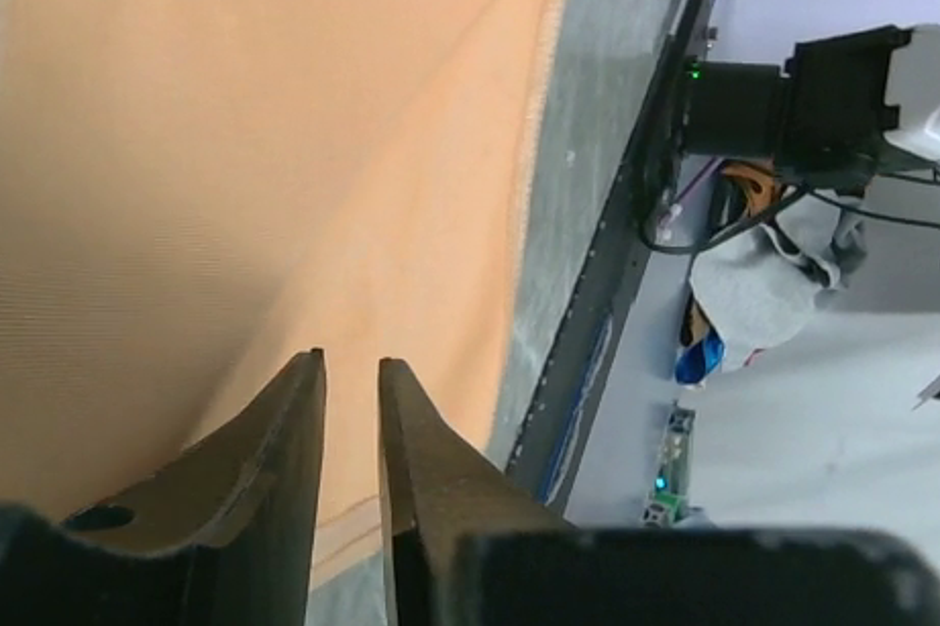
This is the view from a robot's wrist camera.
fingers to the cloth located at <194, 121> forward along the approach axis: 1.1 in
the cloth located at <194, 121> offset from gripper (L/R): left by 1.1 in
